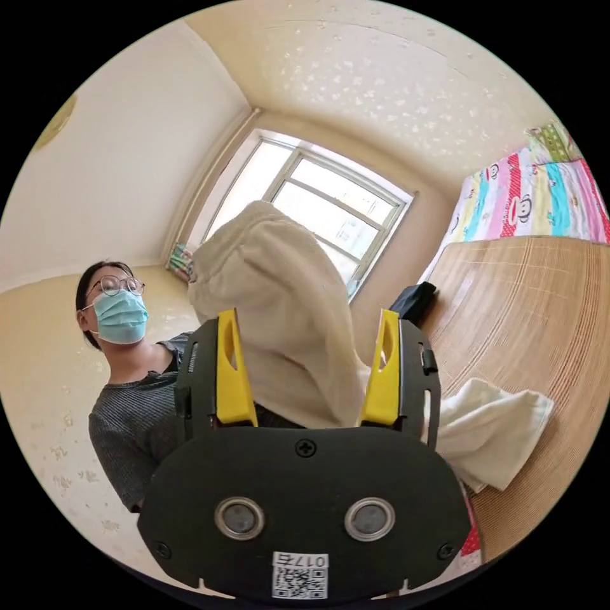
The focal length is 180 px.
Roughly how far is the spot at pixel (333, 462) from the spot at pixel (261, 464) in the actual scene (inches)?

0.8 inches

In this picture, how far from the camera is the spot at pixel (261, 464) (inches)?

1.6 inches

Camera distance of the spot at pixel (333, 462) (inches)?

1.6 inches

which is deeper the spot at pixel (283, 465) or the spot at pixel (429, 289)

The spot at pixel (429, 289)

